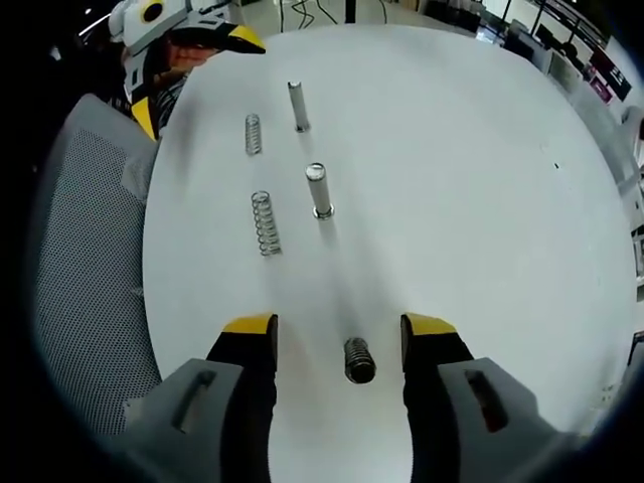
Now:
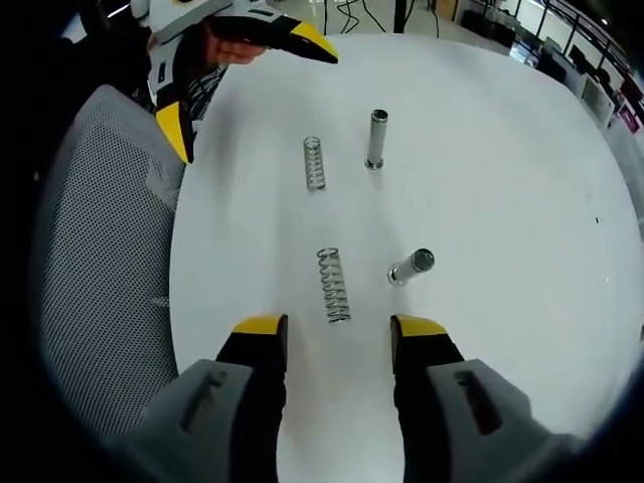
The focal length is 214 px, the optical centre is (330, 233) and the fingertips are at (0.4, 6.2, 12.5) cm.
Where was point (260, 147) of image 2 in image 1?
[213, 132]
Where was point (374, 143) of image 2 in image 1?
[299, 108]
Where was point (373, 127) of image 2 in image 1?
[292, 93]
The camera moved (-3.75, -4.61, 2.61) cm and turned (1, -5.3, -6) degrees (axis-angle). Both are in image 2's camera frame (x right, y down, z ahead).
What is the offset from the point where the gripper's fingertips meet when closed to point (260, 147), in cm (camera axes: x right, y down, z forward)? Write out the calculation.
Match in image 1: (213, 132)
Lens distortion: too large to triangulate
Estimated depth ≈ 21.1 cm
Right of the camera ≈ -7.7 cm
Down from the camera ≈ -9.4 cm
Offset = (right, down, depth) − fingertips = (-7.7, -9.4, 21.1) − (0.4, 6.2, 12.5) = (-8.1, -15.6, 8.6) cm
Between the fingers? no
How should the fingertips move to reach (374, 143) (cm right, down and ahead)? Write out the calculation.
Match in image 1: (299, 108)
Lens distortion: too large to triangulate
Estimated depth ≈ 16.1 cm
Right of the camera ≈ 3.6 cm
Down from the camera ≈ -7.3 cm
Offset = (right, down, depth) − fingertips = (3.6, -7.3, 16.1) − (0.4, 6.2, 12.5) = (3.2, -13.5, 3.6) cm
Between the fingers? no
